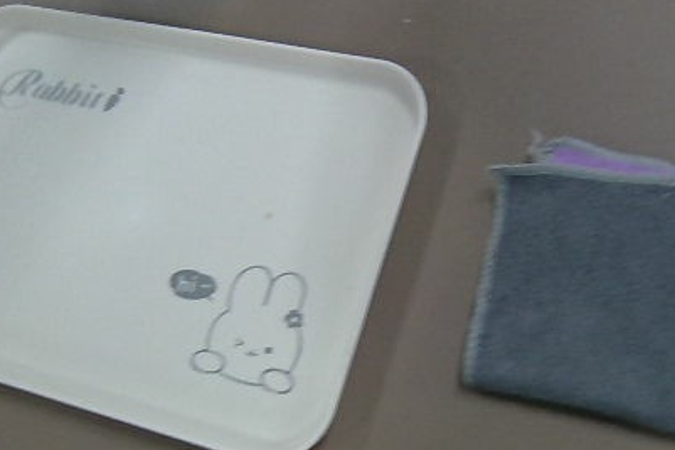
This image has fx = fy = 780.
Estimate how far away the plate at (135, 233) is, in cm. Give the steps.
Physical size ≈ 22.6 cm
Opposite edges: (80, 407), (198, 33)
Size in pixels = √((198 - 80)² + (407 - 33)²) = 392 px
Distance = focal length × physical size / size in pixels = 780 × 22.6 / 392 = 45.0 cm
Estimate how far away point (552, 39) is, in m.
0.42
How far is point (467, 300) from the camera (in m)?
0.39
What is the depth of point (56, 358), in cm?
43.5
